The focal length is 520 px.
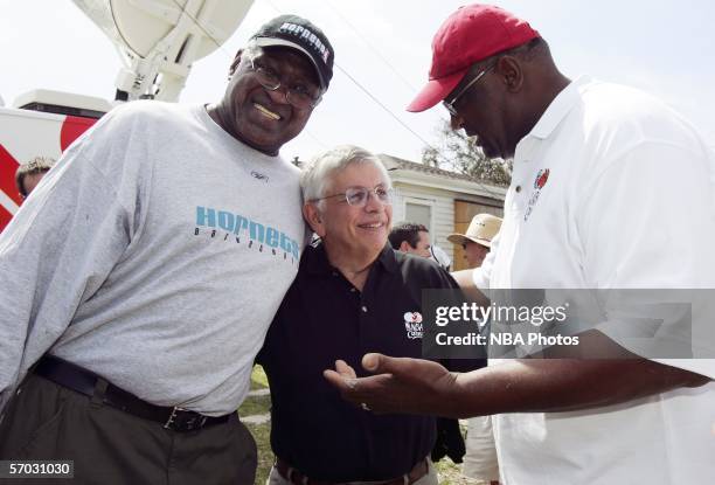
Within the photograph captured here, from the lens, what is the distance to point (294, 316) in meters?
2.33

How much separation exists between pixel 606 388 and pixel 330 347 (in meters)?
1.34

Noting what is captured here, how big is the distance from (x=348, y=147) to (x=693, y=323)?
181 centimetres

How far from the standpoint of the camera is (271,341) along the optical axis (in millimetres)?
2330

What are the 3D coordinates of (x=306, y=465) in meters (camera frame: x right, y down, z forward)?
(-0.22, 0.96, 2.25)

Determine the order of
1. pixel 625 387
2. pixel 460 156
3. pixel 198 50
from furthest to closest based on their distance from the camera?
pixel 460 156 > pixel 198 50 > pixel 625 387

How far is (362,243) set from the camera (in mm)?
2498

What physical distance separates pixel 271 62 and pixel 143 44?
8.43 meters

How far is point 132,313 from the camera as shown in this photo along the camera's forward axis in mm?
1779

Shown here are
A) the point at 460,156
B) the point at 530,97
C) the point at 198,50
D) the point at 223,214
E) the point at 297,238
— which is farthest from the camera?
the point at 460,156

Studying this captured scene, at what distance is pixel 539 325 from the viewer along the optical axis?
4.65ft

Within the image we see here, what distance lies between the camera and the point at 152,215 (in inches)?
72.1

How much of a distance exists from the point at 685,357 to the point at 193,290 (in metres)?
1.46

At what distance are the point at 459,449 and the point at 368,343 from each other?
2.90 ft

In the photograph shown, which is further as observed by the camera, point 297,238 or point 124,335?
point 297,238

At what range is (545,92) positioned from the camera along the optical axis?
5.23 ft

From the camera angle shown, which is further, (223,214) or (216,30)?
(216,30)

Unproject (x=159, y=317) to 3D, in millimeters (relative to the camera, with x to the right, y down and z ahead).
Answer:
(-672, 254, 1778)

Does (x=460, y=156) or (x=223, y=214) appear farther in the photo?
(x=460, y=156)

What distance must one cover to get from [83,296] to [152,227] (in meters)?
0.31

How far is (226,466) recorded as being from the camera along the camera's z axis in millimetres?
2033

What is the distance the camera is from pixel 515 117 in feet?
5.39

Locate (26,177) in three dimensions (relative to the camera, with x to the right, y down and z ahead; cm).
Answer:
(-324, -64, 512)
